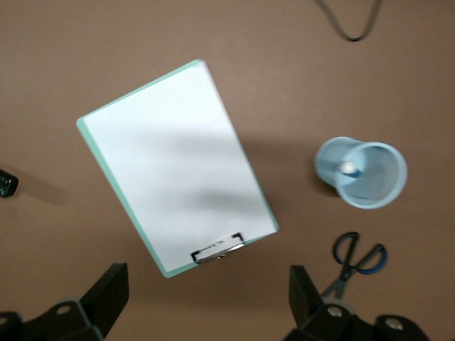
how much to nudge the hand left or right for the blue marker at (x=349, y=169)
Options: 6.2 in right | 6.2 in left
6.2 in right

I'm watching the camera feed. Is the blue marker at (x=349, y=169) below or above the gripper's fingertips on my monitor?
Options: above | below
above

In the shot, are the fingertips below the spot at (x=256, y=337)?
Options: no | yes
no

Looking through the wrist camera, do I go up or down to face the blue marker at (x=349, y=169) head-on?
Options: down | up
up

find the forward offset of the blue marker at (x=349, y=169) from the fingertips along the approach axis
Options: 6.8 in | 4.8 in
6.8 in

